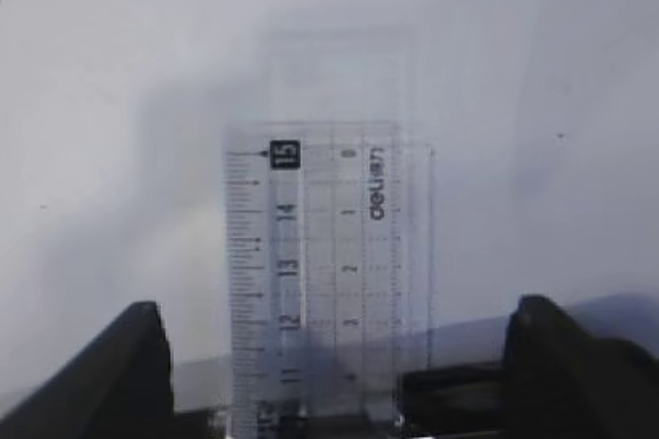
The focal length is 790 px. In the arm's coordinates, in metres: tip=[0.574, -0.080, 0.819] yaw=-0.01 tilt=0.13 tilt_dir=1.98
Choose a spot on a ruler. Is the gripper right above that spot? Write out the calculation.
Ruler: pixel (323, 198)
Going straight down, the gripper lands at: (335, 253)
Offset right in the picture: about -0.002 m
Offset up in the picture: about 0.010 m
Picture right, in the arm's axes = (cos(yaw), sin(yaw)) = (cos(-0.01), sin(-0.01)) = (1.000, -0.010)
Picture up, in the arm's axes = (-sin(yaw), cos(yaw)) = (0.010, 1.000)
Move = offset right * picture right + offset up * picture up = -0.002 * (1.000, -0.010) + 0.010 * (0.010, 1.000) = (-0.002, 0.010) m
Target = tip + move = (0.574, -0.080) + (-0.002, 0.010) = (0.572, -0.070) m
Length of the move = sqrt((-0.002)^2 + 0.010^2) = 0.010 m
Lined up (within 0.02 m)? 0.010 < 0.02, so yes
